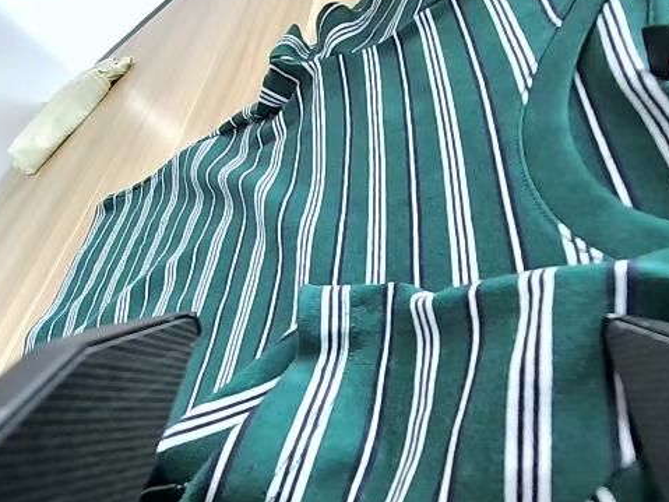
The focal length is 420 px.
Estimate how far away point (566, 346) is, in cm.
10.3
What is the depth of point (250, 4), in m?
0.444
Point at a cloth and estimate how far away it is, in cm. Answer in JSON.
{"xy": [59, 118], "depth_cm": 59.9}
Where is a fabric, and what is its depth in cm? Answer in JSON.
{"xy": [404, 241], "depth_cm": 16.8}
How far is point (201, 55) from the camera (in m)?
0.449
